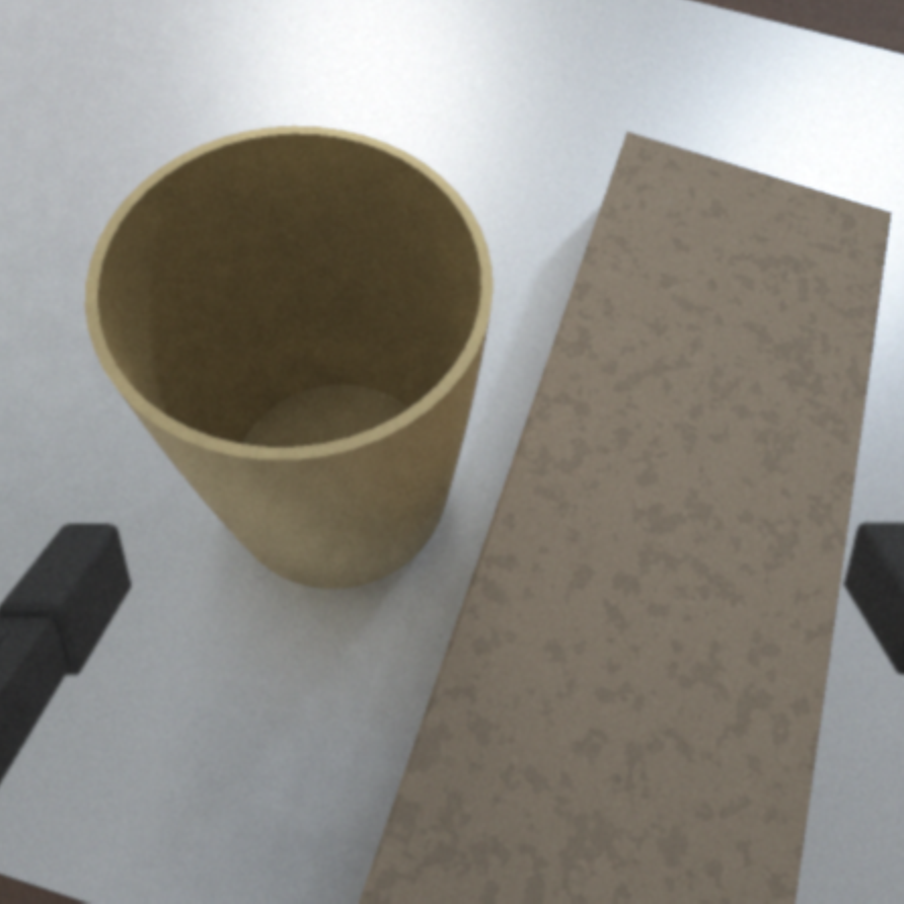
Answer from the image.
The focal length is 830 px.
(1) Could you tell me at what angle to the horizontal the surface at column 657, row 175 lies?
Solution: roughly 0 degrees
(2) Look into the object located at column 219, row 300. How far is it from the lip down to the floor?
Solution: roughly 7.9 cm
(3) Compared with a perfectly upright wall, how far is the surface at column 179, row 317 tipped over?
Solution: roughly 2 degrees
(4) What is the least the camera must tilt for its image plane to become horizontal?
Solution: roughly 23 degrees
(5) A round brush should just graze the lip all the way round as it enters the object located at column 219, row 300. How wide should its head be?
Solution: roughly 5.5 cm
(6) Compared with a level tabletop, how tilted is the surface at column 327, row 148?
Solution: roughly 89 degrees
